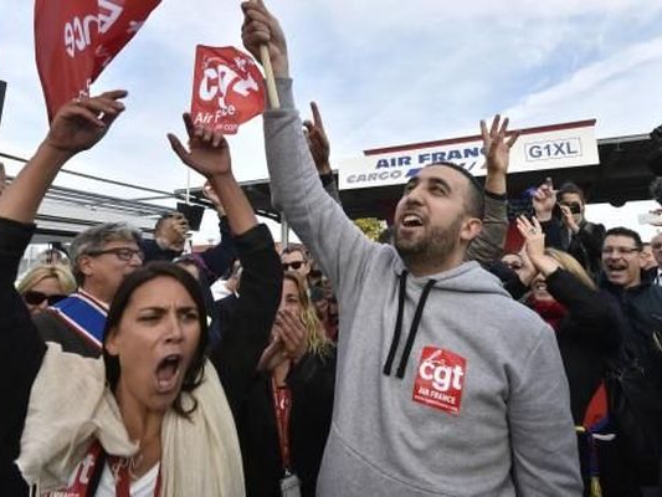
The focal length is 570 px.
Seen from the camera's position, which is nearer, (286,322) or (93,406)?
(93,406)

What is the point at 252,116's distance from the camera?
5870 mm

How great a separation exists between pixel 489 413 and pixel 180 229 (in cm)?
396

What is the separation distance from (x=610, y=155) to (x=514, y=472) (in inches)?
510

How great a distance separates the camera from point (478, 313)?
1.75m

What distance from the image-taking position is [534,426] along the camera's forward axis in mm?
1634

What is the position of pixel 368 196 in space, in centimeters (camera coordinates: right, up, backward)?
(104, 144, -1586)

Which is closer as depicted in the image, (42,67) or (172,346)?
(172,346)

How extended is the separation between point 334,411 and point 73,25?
180 centimetres

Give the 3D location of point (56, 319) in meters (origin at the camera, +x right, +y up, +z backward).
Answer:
(-1.11, -0.29, -2.31)

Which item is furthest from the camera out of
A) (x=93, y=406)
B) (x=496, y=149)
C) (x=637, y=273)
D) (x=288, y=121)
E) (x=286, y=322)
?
(x=637, y=273)

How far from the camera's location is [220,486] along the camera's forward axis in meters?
1.61

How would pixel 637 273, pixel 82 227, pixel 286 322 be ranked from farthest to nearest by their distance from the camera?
pixel 82 227
pixel 637 273
pixel 286 322

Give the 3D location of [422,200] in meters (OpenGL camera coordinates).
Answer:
(0.32, 0.17, -1.99)

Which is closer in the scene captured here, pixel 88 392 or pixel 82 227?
pixel 88 392

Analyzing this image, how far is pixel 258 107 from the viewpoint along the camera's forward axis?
5.84 metres

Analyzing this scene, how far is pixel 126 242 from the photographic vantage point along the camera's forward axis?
280cm

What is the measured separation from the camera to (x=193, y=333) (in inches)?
68.7

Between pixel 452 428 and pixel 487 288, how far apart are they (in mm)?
468

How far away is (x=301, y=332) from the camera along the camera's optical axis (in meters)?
2.32

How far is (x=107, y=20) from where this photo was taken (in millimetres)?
2363

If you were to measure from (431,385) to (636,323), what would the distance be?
2.27 m

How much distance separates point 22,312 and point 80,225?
619cm
